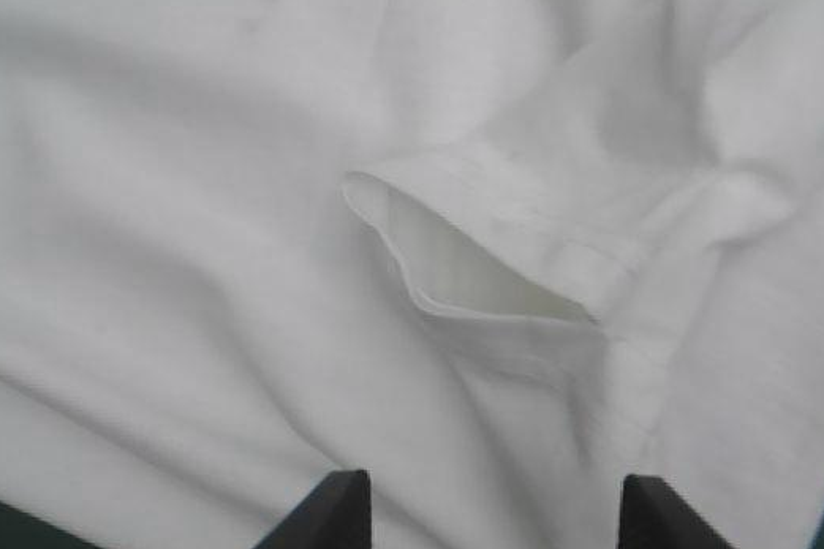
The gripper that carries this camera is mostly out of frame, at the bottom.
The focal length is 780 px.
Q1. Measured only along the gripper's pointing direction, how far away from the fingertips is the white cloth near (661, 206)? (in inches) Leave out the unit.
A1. 4.0

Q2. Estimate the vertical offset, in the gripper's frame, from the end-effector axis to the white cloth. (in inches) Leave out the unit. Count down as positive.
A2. -1.2

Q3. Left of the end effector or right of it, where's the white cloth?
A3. right

